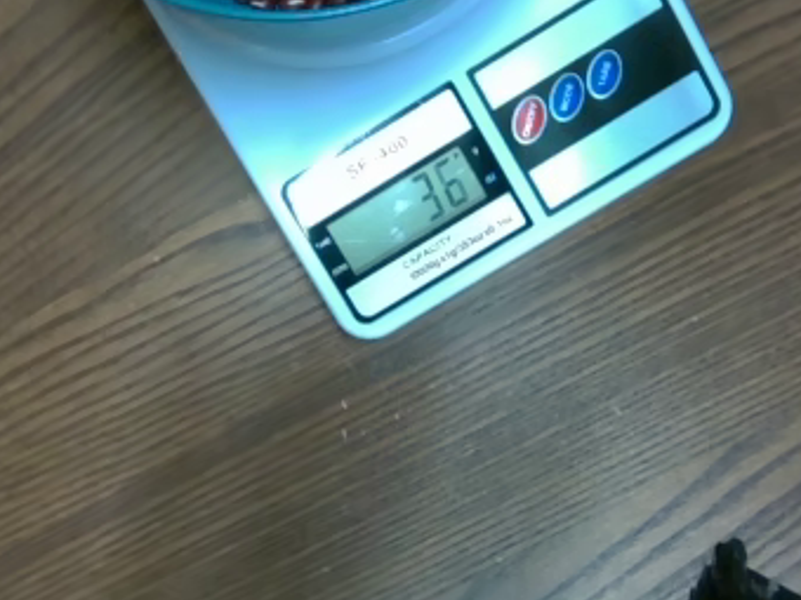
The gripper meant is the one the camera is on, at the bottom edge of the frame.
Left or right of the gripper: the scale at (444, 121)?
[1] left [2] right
[2]
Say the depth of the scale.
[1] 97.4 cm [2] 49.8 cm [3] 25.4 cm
[3]
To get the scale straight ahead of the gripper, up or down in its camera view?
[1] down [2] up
[2]
